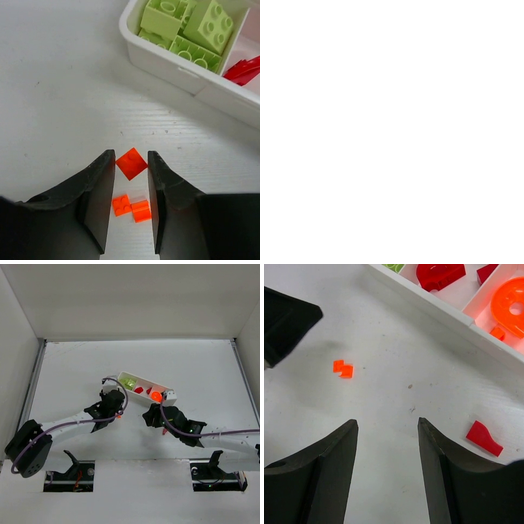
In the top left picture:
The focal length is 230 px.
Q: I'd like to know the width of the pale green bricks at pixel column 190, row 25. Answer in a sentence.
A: I'd put it at 0.040m.
